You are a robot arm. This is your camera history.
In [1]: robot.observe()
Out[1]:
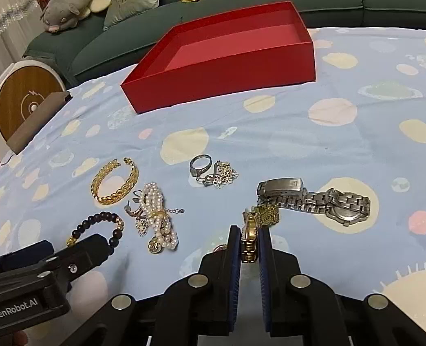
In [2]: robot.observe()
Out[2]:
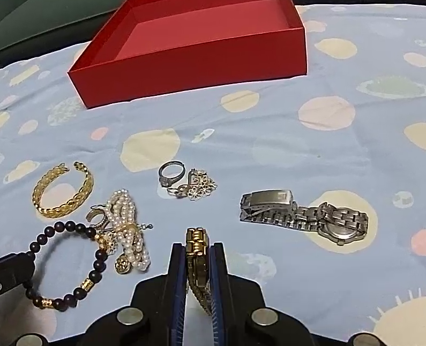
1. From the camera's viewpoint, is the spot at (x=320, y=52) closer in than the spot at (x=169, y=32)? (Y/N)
Y
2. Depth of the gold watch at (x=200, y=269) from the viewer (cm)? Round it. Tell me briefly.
Depth: 12 cm.
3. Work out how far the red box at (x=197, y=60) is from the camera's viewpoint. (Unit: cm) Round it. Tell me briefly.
Close to 29 cm.
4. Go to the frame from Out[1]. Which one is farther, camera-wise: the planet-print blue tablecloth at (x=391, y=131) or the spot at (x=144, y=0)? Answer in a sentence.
It would be the spot at (x=144, y=0).
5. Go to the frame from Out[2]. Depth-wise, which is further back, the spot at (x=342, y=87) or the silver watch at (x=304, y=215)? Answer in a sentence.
The spot at (x=342, y=87) is farther.
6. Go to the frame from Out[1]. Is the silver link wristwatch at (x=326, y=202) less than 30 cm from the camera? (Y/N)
Y
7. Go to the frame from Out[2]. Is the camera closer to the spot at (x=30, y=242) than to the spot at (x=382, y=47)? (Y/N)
Y
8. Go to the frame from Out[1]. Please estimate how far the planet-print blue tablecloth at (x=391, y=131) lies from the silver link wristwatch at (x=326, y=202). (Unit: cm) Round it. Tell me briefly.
Best guess: 10 cm.
